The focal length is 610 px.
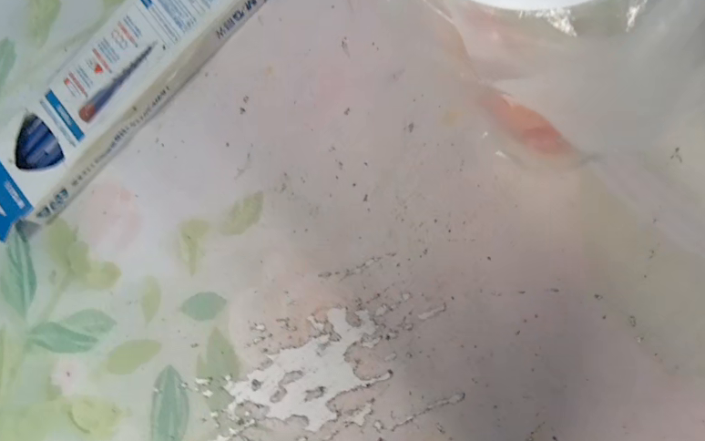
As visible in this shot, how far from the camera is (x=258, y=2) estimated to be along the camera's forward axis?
15.58 inches

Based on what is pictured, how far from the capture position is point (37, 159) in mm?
404

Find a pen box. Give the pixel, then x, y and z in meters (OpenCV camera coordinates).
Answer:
(117,78), at (-0.126, -0.069, 0.399)

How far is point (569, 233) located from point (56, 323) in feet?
0.990

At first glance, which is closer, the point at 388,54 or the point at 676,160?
the point at 676,160

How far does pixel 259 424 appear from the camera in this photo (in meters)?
0.345

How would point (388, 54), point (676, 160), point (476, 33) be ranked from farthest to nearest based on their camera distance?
1. point (388, 54)
2. point (676, 160)
3. point (476, 33)

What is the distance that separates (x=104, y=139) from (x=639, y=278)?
0.308 m

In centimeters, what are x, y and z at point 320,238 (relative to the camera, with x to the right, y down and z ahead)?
(-1.5, 1.2, 35.7)

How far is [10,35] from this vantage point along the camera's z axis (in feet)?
1.470

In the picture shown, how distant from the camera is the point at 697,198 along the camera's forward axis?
0.979 ft

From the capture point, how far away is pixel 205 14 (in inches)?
15.38

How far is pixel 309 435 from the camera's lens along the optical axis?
33.4cm

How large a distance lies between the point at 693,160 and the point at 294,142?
21.8 centimetres

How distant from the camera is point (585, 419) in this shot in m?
0.290

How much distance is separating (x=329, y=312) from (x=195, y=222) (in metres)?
0.095

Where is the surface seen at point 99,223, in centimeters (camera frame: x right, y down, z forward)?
(-14.3, 0.7, 40.2)

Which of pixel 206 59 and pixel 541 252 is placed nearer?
pixel 541 252
